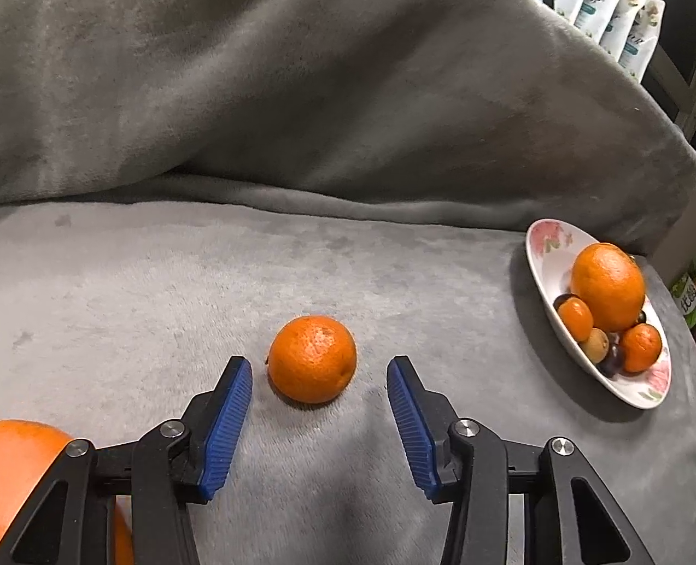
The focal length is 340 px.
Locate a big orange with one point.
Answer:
(6, 476)

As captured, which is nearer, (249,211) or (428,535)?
(428,535)

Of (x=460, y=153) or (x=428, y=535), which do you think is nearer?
(x=428, y=535)

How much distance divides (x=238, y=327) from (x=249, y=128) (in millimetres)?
116

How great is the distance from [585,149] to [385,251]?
0.212 metres

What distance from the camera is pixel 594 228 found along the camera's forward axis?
0.996 ft

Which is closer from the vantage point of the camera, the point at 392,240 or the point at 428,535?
the point at 428,535

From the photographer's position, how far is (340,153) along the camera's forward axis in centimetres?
21.4

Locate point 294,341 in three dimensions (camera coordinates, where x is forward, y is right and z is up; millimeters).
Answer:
(123, -20, -22)

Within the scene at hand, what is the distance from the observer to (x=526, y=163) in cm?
23.0

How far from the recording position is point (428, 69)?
172 mm

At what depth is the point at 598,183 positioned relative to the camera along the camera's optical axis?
0.259 m

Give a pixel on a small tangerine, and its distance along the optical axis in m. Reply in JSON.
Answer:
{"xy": [313, 358], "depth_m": 0.120}

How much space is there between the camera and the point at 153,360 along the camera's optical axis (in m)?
0.128

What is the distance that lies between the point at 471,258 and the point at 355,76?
0.478ft

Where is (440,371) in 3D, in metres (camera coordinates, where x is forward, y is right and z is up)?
(0.163, 0.048, -0.045)

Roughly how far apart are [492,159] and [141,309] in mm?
247

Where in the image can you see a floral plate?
[547, 286]

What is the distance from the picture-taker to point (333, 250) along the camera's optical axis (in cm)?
20.1

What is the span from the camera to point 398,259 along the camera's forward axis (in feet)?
0.690
